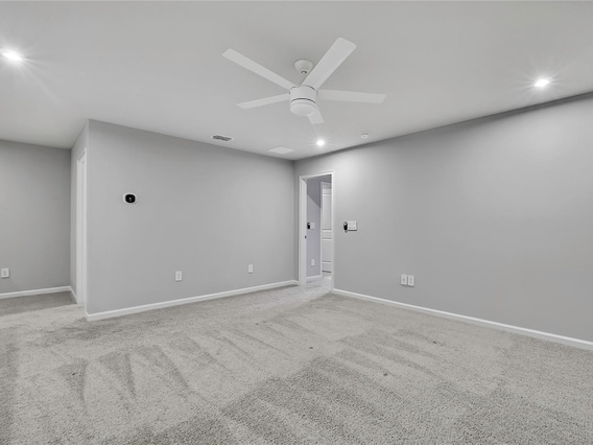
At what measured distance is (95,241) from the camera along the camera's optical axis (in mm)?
3580

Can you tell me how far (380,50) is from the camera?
202cm

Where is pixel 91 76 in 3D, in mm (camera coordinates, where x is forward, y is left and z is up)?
(2492, 1670, 1189)

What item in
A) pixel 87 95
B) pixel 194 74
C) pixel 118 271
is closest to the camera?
pixel 194 74

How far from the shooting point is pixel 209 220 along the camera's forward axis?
457 cm

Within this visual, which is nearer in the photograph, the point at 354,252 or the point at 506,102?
the point at 506,102

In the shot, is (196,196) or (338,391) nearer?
(338,391)

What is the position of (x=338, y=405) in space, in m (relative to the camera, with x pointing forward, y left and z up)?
(1.84, -0.27, -1.14)

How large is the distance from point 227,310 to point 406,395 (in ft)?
8.43

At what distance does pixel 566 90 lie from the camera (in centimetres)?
255

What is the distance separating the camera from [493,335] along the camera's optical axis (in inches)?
115

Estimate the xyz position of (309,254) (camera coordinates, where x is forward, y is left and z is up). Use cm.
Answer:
(602, -28, -65)

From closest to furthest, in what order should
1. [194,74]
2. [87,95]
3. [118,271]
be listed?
1. [194,74]
2. [87,95]
3. [118,271]

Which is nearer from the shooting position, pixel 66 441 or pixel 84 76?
pixel 66 441

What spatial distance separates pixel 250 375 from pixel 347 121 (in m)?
2.79

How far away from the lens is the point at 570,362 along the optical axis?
233cm

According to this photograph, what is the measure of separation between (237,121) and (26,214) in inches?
153

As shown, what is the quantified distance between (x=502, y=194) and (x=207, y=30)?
3.18 m

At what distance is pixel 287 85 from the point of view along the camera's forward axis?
1947mm

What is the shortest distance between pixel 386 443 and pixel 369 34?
2367mm

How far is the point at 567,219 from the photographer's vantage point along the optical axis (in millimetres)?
2694

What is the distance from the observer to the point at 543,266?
283 centimetres

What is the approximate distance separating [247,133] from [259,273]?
7.86 feet
